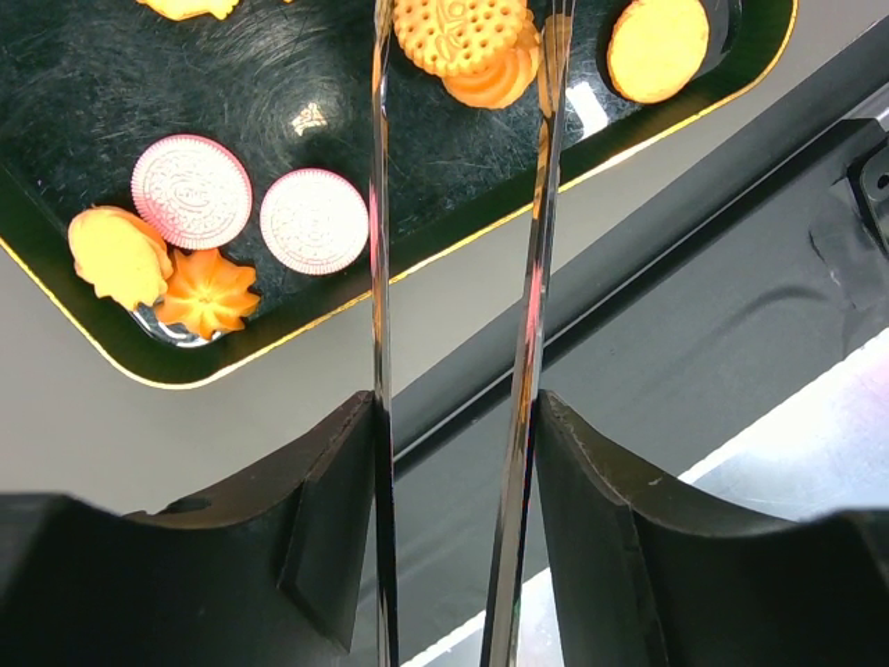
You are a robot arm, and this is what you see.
Suppose the orange cookie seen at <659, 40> was the goal and the gripper had been traveling to the right as the camera sees it. Has it stopped short or overshot?
stopped short
If you swept your gaze across the photo from one side edge to the other, which edge, right or left, should you start from to reach the black tray seen at <103, 77> as early as possible?
left
